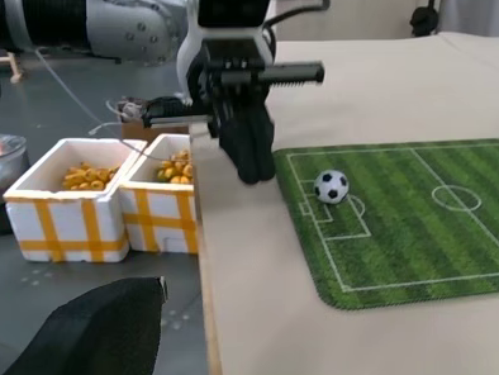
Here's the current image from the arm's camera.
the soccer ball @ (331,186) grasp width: 0.02 m
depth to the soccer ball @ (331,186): 0.32 m
